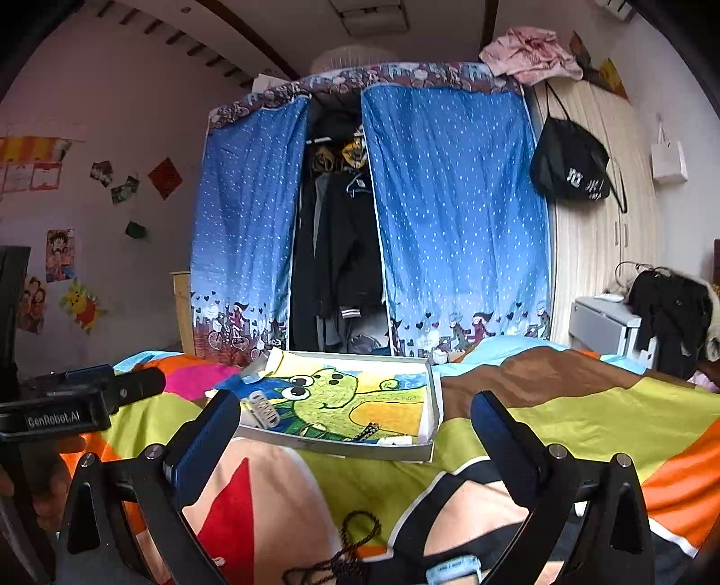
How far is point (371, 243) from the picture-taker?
1100mm

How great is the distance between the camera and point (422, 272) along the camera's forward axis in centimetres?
100.3

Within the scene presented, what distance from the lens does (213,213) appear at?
1.202 metres

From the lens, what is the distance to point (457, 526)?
0.232 m

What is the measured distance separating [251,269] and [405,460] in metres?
1.069

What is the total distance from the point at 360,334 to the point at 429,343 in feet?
1.605

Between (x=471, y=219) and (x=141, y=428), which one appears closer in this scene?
(x=141, y=428)

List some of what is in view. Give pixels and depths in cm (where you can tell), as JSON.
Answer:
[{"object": "grey hair clip", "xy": [264, 410], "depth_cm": 37.2}, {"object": "hanging black bag", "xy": [569, 166], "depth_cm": 63.2}, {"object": "shallow white tray", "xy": [431, 407], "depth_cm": 40.1}, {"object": "black cord", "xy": [355, 536]}, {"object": "grey cabinet", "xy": [600, 323]}]

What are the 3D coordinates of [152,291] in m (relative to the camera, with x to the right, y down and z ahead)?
(-1.802, -0.195, 1.962)

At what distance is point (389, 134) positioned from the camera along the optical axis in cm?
90.0

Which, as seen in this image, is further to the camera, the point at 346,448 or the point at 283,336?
the point at 283,336

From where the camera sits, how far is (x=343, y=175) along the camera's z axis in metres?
1.071

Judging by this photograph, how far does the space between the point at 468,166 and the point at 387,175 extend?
1.034 feet

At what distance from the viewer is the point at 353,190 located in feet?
3.594

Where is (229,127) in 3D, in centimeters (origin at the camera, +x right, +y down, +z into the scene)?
(-65.1, -96.1, 107.9)

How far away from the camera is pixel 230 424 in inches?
3.69

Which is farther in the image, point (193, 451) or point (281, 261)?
point (281, 261)

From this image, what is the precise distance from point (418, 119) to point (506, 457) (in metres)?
1.167
